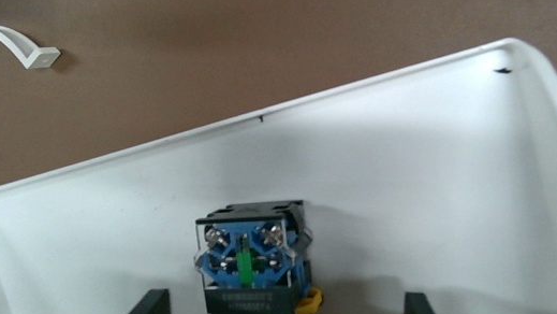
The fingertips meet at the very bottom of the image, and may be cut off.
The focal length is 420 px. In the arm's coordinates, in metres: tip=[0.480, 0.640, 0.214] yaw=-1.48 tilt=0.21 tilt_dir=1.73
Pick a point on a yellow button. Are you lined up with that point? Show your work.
Yellow button: at (252, 277)
Spot straight below the gripper: (290, 301)
Gap right in the picture ≈ -0.012 m
Gap up in the picture ≈ 0.012 m
Picture right, in the arm's axes = (cos(yaw), sin(yaw)) = (cos(-1.48), sin(-1.48)) = (0.091, -0.996)
Picture up, in the arm's axes = (-sin(yaw), cos(yaw)) = (0.996, 0.091)
Move = gap right · picture right + gap up · picture up = -0.012 · (0.091, -0.996) + 0.012 · (0.996, 0.091) = (0.011, 0.013) m
New position = tip + move = (0.480, 0.640) + (0.011, 0.013) = (0.491, 0.653) m
Length of the move = √(0.011² + 0.013²) = 0.017 m
Lined up (within 0.02 m)? 0.017 < 0.02, so yes
